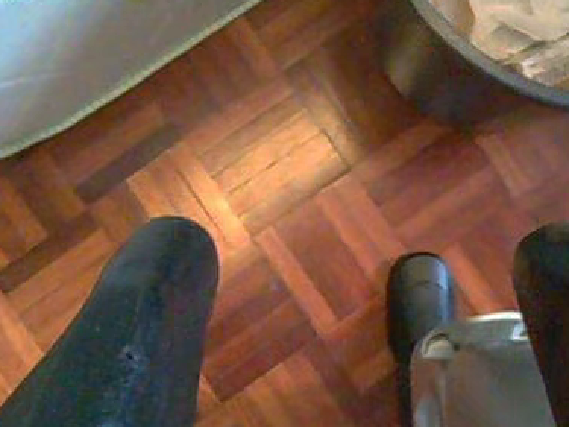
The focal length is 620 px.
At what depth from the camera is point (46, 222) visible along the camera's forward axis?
64.7 centimetres

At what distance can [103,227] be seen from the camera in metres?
0.645

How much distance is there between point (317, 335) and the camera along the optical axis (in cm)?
63.9

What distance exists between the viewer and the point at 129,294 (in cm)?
7.5

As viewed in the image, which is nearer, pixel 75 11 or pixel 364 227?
pixel 75 11

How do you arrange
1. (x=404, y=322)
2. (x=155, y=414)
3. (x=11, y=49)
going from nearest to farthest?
(x=155, y=414), (x=11, y=49), (x=404, y=322)

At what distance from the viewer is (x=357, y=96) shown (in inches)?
24.88

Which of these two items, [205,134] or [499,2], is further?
[205,134]

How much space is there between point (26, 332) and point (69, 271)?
77 millimetres

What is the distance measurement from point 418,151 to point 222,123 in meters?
0.205

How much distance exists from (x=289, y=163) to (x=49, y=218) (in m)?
0.253

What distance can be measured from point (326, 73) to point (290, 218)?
0.505 feet

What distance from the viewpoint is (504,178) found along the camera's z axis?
0.627 metres

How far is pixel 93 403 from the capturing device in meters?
0.061

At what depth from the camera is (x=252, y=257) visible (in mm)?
643

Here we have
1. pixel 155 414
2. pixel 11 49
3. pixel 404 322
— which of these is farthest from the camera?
pixel 404 322

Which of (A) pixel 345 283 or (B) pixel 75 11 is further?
(A) pixel 345 283

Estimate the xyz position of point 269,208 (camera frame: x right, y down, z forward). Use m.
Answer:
(-0.016, -0.003, 0.642)

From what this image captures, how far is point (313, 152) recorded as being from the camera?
63.8 centimetres

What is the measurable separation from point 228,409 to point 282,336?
3.74 inches

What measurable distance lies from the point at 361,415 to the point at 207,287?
0.580 meters

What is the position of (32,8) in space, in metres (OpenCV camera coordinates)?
(-0.172, -0.140, 0.430)

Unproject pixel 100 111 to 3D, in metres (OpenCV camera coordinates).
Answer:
(-0.189, -0.103, 0.643)
